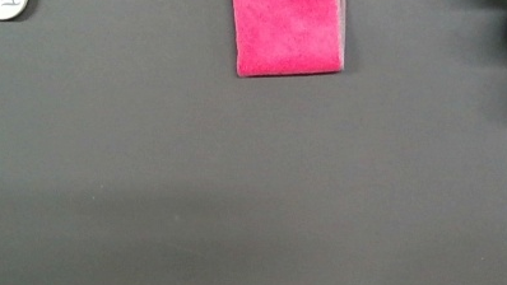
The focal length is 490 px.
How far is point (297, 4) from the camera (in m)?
0.543
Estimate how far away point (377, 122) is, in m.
0.579
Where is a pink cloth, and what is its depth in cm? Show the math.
Location: (287, 5)
Endpoints: (235, 21), (344, 15)
Span in the image = √((344 - 235)² + (21 - 15)²) = 109 px
Physical span ≈ 12.2 cm
Depth = focal length · physical span / span in the image = 490 · 12.2 / 109 = 54.8 cm
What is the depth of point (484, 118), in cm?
56.9
